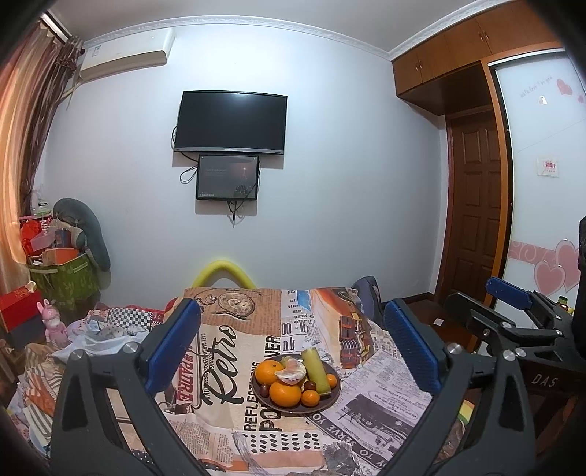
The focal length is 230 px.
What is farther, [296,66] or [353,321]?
[296,66]

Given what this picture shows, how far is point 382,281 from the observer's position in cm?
190.6

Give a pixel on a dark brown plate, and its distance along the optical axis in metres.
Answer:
[331,399], 0.363 metres

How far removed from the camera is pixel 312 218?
63.48 inches

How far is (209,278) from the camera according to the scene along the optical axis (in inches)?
56.46

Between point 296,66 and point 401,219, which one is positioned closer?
point 296,66

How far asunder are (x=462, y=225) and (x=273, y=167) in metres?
1.825

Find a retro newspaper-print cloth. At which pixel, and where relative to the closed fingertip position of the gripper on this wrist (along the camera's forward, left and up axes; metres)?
(227, 366), offset (0.325, 0.158, -0.275)

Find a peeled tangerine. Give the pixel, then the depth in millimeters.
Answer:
(291, 371), 386 millimeters

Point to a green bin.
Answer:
(66,278)

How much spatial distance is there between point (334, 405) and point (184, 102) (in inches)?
65.51

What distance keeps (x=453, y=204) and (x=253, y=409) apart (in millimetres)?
2342

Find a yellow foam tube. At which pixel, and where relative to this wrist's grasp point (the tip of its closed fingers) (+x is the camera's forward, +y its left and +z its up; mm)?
[223, 271], offset (1328, 472, -203)

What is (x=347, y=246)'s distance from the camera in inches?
68.11

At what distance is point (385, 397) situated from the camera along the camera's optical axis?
368mm

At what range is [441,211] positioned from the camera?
1.986 meters

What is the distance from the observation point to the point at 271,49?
4.279 ft

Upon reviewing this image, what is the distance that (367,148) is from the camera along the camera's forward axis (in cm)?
165.5

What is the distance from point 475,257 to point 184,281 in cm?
244.7

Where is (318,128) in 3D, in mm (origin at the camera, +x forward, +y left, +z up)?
(1517, -179, 788)

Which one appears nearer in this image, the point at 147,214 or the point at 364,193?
the point at 147,214

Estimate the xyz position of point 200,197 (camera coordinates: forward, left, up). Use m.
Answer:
(1.301, 0.577, 0.237)

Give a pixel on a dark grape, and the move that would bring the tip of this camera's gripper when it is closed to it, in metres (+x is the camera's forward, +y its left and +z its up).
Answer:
(311, 385), offset (0.243, -0.035, -0.260)
